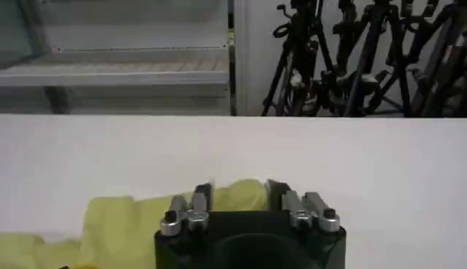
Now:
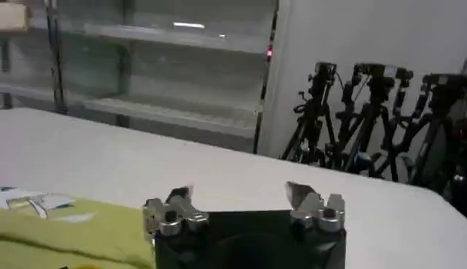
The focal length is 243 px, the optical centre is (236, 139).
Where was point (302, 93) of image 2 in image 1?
[282, 7]
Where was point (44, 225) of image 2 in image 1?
out of view
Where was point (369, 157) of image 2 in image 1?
[374, 78]
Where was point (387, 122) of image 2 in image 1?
[395, 27]
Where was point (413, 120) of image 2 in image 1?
[425, 19]
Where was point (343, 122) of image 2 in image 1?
[341, 37]
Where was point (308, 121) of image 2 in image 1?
[297, 45]
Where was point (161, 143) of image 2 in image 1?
[66, 134]
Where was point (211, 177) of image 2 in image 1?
[161, 199]
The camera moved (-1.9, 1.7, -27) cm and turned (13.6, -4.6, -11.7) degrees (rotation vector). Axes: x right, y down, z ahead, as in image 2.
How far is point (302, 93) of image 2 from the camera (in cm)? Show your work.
Match in image 1: (282, 7)
Lens distortion: small
Without the rotation = (282, 7) rotated by (-13.6, 4.6, 11.7) degrees = (316, 85)
Disparity in x = 316 - 302 = 14 px
Pixels from centre = 316 - 236 = 80 px
Depth = (focal length * move right - pixels from centre * move ahead) / disparity = (243 * (-1.9) - 80 * (-27)) / 14 = (-461.7 - (-2160)) / 14 = 1698.3 / 14 = 121.3 cm
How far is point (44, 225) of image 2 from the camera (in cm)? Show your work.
Match in image 1: out of view, so can't triangulate
Depth by eye ≈ 29.8 cm
